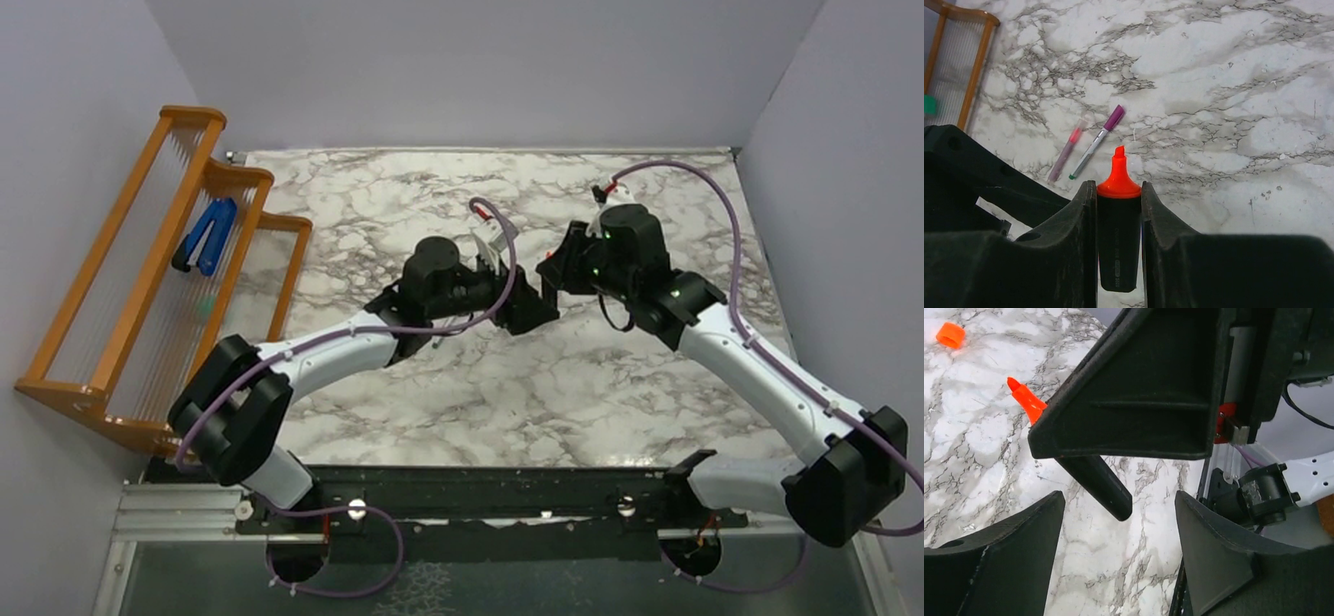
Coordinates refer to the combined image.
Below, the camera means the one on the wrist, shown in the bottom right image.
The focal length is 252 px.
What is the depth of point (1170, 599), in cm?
35.7
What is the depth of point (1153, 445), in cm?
11.4
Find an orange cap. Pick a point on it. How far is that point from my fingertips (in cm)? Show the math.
Where the fingertips would meet: at (1119, 497), depth ≈ 14.9 cm
Orange cap: at (950, 335), depth ≈ 34.0 cm
Ahead = object depth - fingertip depth = 34.0 - 14.9 = 19.1 cm
Right of the fingertips ≈ -24.1 cm
Down from the fingertips ≈ -19.7 cm
Straight-line distance = √(ahead² + right² + down²) = √(19.1² + (-24.1)² + (-19.7)²) = 36.5 cm
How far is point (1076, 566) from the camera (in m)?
0.31
